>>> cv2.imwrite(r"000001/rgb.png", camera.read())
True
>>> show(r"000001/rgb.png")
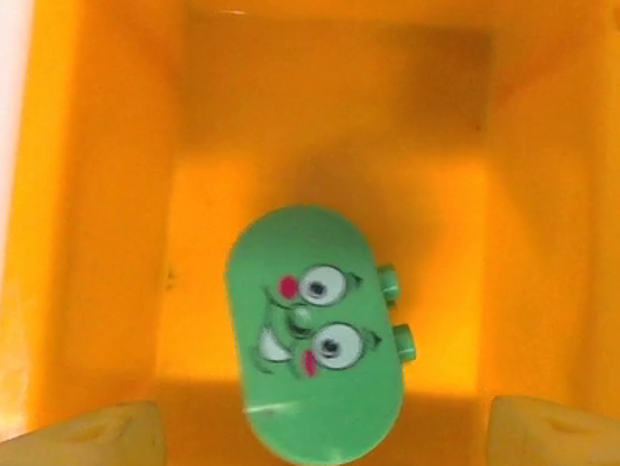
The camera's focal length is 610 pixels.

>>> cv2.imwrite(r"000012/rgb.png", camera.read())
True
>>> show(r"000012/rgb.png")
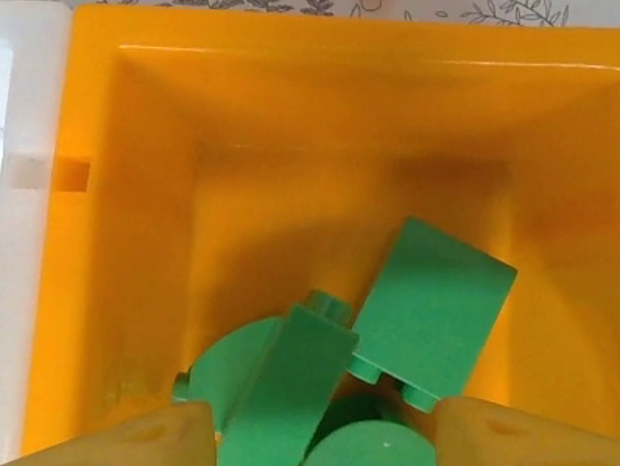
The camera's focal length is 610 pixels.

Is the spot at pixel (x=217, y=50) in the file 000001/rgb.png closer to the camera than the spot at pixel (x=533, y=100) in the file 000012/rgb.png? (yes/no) No.
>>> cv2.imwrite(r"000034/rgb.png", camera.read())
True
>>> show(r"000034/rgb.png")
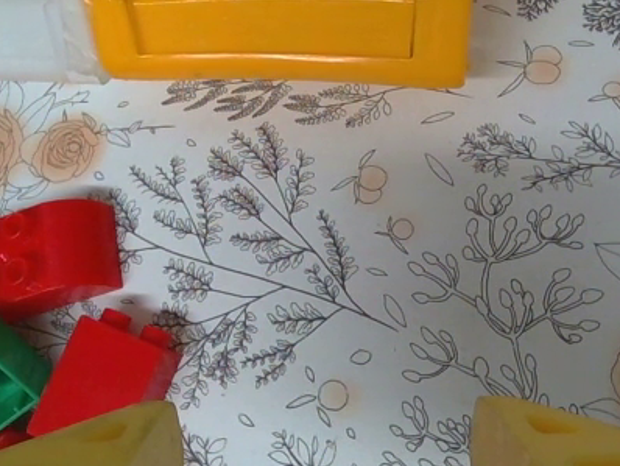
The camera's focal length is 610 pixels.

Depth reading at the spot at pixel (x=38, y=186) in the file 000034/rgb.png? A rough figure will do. Roughly 232mm.
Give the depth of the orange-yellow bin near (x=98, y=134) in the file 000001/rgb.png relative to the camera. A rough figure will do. Roughly 129mm.
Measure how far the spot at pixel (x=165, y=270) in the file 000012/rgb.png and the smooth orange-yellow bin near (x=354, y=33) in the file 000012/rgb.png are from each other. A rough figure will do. Roughly 81mm.
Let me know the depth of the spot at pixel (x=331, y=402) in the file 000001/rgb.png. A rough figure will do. Roughly 150mm.
